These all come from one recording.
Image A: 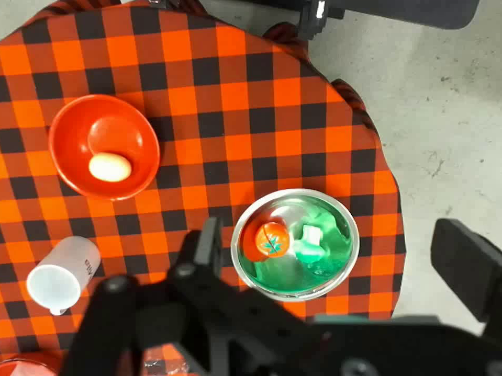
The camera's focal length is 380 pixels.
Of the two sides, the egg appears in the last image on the left.
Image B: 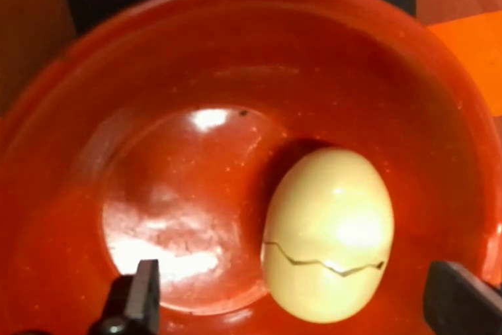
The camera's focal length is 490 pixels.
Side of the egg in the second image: right.
